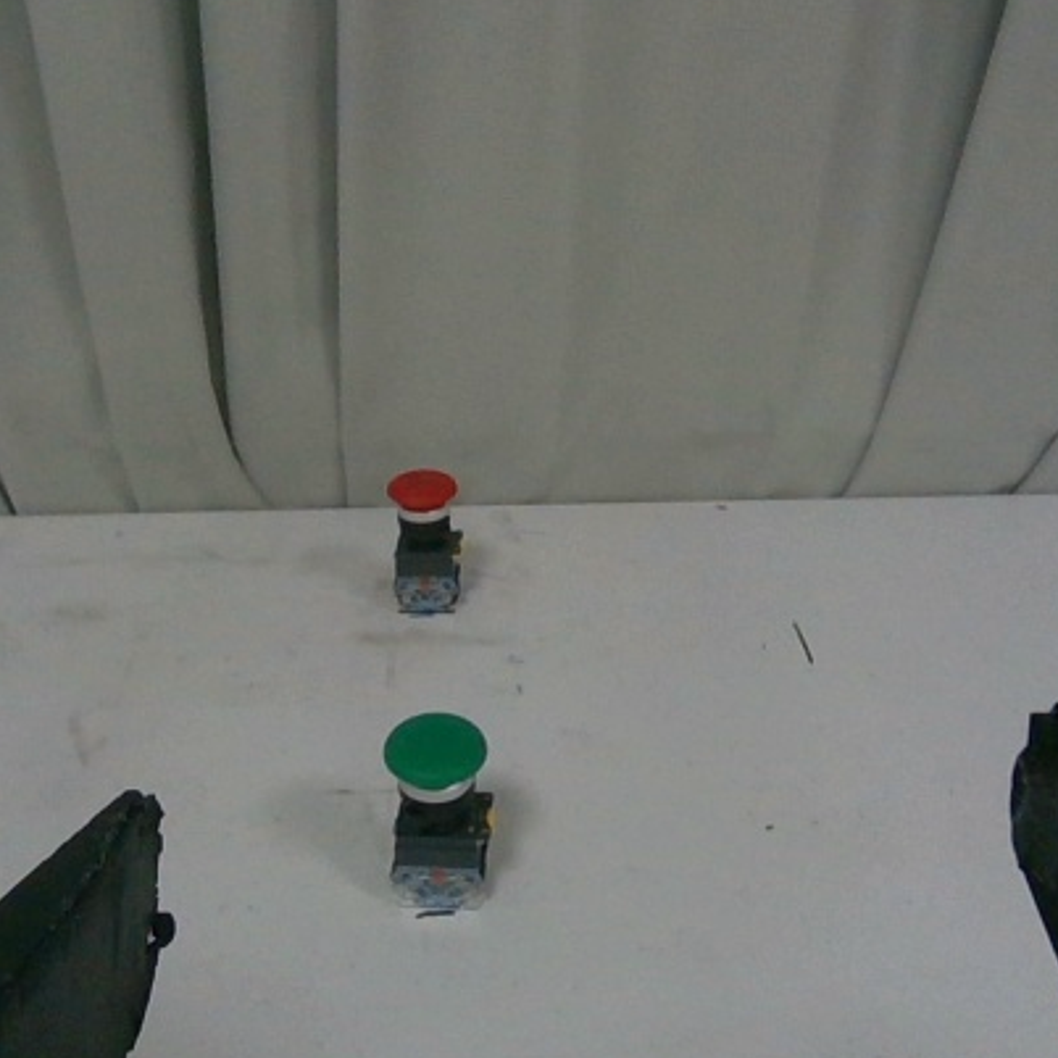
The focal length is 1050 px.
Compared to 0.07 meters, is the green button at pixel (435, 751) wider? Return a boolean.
False
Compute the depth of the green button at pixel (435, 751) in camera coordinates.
That's 378 millimeters.
